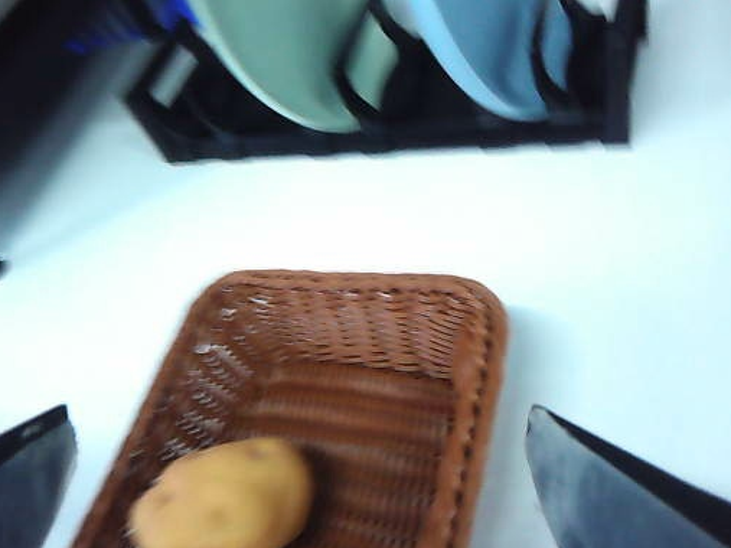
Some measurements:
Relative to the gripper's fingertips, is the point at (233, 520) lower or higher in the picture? lower
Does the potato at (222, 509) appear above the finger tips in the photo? no
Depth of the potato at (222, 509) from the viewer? roughly 88mm
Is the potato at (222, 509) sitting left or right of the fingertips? left
